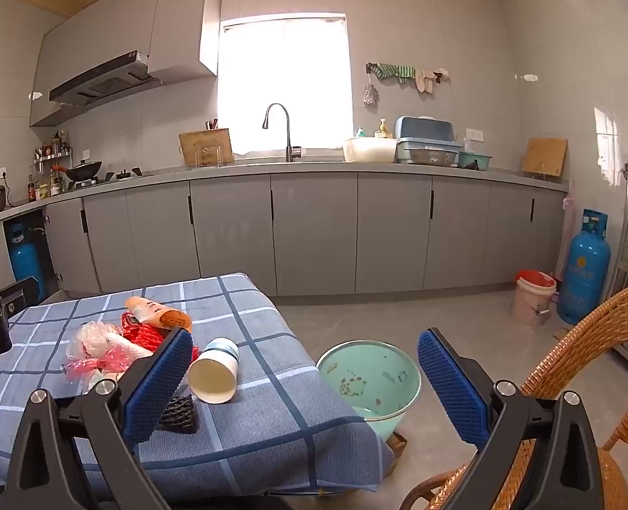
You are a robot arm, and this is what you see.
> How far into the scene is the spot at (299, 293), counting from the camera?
150.9 centimetres or so.
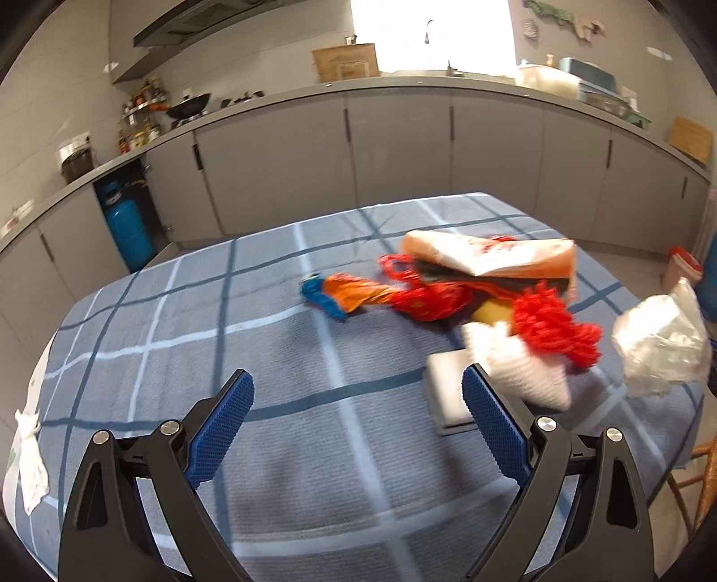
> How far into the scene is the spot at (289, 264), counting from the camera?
33.7 centimetres or so.
